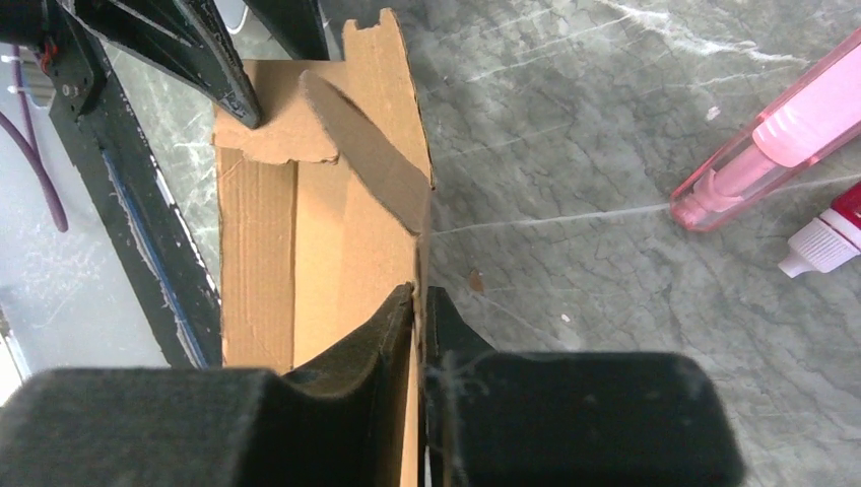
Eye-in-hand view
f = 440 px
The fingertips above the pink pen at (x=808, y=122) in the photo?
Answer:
no
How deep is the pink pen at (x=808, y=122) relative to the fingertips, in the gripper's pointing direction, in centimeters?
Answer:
approx. 4 cm
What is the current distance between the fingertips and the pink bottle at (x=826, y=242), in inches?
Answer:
approx. 5 in
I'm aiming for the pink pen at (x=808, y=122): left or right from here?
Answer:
right
